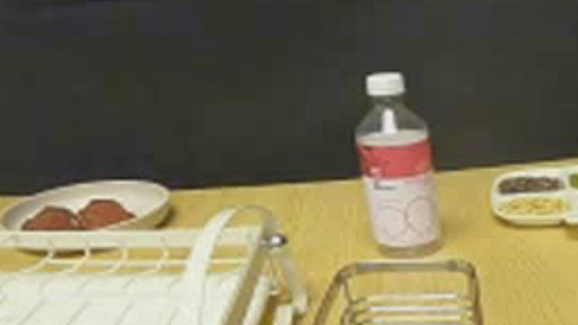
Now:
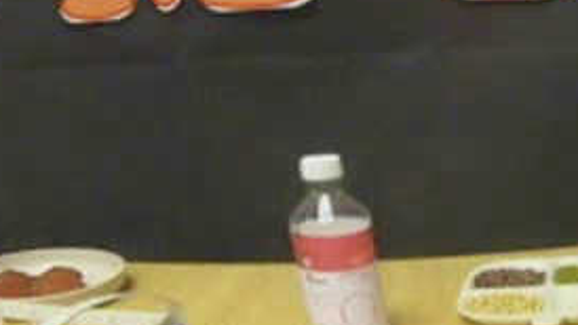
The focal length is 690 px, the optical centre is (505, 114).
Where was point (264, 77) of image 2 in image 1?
[285, 5]
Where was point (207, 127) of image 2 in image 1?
[232, 57]
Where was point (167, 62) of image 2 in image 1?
out of view
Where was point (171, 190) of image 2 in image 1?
[197, 119]
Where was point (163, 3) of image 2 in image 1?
out of view
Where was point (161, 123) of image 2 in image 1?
[185, 55]
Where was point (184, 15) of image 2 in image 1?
out of view
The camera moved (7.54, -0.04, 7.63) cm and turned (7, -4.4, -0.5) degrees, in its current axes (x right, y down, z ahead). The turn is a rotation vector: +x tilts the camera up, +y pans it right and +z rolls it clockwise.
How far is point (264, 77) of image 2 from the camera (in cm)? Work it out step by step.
In image 1: (285, 5)
Lens distortion: too large to triangulate
Estimated depth ≈ 77.1 cm
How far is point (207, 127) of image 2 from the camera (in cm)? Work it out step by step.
In image 1: (232, 57)
Lens distortion: too large to triangulate
Estimated depth ≈ 77.0 cm
